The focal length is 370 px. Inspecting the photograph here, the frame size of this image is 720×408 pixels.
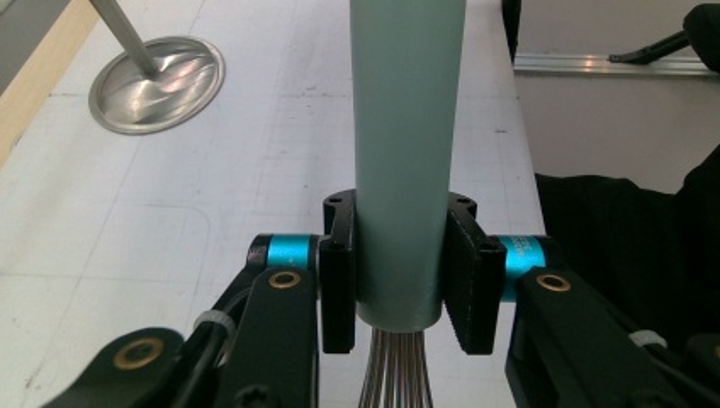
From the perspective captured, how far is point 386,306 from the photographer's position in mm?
91

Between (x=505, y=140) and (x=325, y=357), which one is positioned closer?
(x=325, y=357)

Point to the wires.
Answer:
(394, 371)

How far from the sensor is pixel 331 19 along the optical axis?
441 millimetres

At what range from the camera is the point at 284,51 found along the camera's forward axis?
418 mm

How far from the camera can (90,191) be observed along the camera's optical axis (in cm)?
34.1

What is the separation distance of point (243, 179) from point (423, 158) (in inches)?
11.19

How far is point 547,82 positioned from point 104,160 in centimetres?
120.2

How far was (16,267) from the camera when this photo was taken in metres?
0.31

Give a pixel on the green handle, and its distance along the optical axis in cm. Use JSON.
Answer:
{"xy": [406, 153], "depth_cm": 7.9}

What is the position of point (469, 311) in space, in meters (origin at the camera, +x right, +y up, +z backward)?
(0.023, -0.022, -0.076)

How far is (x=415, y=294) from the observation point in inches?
3.53

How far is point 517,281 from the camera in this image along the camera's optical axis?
0.07m

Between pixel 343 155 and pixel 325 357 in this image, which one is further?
pixel 343 155

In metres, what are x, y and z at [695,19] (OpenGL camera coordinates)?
(0.324, 0.179, -0.356)

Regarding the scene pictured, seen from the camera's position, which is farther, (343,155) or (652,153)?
(652,153)

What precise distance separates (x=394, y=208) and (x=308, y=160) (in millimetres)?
268

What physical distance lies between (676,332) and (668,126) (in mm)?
970

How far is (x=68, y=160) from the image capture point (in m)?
0.36
